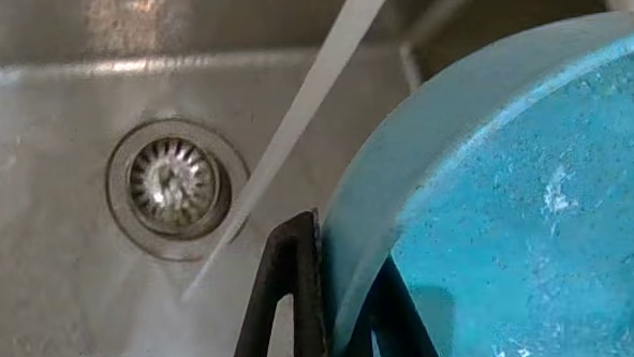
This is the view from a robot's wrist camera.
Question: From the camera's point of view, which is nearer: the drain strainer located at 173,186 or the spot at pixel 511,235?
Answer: The spot at pixel 511,235

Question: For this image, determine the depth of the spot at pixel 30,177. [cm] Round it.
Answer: 49 centimeters

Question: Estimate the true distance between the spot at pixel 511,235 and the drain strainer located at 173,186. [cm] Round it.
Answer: 41 centimeters

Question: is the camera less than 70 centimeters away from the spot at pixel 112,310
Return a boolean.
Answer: True

